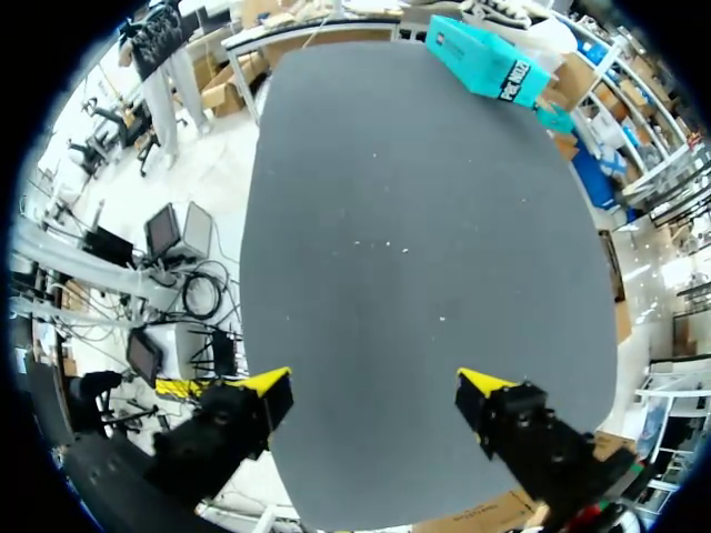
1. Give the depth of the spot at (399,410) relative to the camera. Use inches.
9.9
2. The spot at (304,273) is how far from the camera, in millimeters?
278
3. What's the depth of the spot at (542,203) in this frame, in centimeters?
32.7
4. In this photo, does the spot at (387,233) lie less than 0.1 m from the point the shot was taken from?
no
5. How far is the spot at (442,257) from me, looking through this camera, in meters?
0.292
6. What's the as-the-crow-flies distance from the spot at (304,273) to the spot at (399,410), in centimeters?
20.3
